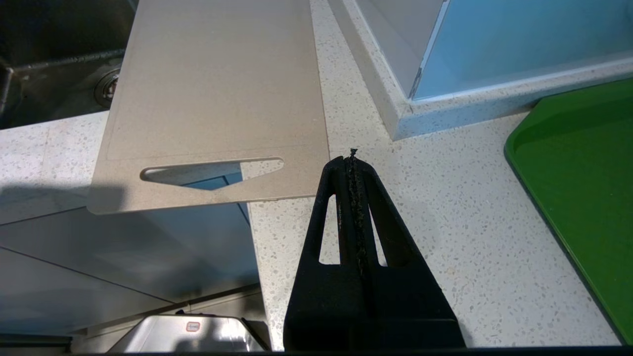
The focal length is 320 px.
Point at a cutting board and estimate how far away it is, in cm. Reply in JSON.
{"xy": [218, 102], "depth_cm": 37.6}
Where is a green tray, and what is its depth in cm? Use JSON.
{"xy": [570, 142], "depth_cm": 35.6}
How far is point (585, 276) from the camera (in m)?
0.278
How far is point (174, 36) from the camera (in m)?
0.426
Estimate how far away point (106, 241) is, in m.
0.479
